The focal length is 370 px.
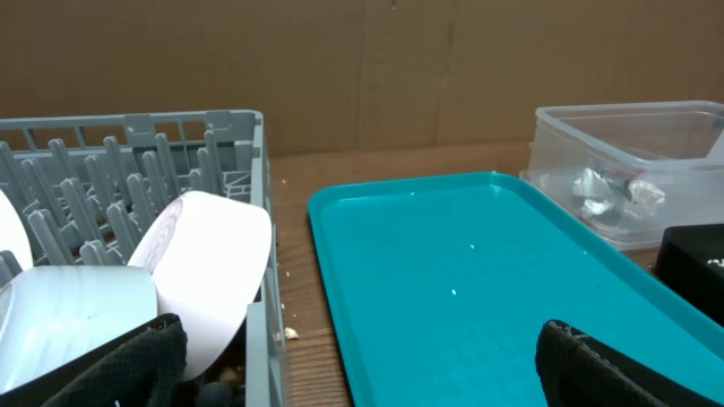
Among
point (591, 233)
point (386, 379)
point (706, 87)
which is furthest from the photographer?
point (706, 87)

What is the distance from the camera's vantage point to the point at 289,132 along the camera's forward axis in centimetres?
59.0

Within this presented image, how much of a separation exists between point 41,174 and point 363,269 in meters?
0.381

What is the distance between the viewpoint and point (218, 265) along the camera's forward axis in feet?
0.658

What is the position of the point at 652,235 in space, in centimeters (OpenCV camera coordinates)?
(32.7, 3.5, 41.1)

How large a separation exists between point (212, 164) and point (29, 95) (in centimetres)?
27.2

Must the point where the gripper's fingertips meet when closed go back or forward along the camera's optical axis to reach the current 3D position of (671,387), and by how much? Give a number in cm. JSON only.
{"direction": "back", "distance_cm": 3.4}

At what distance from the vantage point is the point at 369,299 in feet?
1.083

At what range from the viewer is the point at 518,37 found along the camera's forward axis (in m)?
0.598

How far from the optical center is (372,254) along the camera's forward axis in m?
0.384

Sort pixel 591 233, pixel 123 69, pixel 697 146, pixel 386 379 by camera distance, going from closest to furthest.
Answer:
pixel 386 379 < pixel 591 233 < pixel 123 69 < pixel 697 146

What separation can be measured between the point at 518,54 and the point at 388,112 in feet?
0.790

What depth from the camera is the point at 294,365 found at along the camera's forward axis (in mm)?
274

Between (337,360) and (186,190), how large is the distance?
303mm

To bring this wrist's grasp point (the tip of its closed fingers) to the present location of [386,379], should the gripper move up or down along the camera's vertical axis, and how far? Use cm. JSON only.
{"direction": "down", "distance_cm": 9.2}

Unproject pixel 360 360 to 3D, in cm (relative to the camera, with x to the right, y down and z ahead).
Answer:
(-0.2, 11.6, 27.4)

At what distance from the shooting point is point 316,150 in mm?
618

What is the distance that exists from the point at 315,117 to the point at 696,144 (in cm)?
60.7

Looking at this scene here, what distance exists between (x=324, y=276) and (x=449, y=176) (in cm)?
25.4

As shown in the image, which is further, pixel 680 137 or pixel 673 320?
pixel 680 137

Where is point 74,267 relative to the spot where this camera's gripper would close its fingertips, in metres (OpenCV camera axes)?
(-0.146, -0.002, 0.090)

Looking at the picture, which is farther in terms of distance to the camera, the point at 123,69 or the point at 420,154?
the point at 420,154

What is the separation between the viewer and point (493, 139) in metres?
0.691

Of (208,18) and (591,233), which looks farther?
(208,18)

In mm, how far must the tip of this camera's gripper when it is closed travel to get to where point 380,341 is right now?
210

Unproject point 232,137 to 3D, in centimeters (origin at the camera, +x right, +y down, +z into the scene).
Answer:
(-17.3, -8.9, 48.6)

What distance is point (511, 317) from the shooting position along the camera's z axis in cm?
31.6
